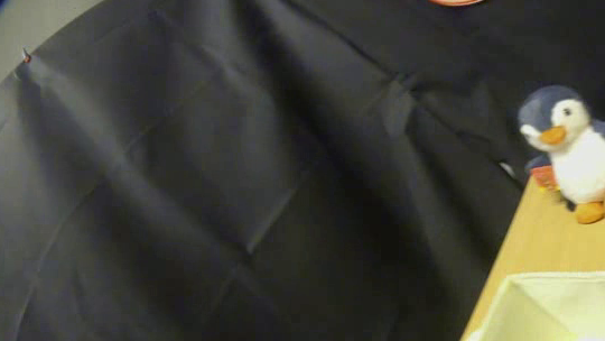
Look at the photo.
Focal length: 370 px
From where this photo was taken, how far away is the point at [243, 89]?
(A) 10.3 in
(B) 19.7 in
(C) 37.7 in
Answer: (C)
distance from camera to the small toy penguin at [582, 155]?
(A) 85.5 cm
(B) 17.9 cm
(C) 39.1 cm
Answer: (C)
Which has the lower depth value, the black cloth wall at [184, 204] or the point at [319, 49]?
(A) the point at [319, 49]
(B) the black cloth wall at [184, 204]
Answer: (B)
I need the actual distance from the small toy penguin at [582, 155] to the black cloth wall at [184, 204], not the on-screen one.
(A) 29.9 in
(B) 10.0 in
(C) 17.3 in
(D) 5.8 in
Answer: (A)
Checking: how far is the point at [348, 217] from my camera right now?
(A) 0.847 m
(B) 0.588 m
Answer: (A)
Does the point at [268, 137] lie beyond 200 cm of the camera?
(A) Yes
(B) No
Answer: (B)
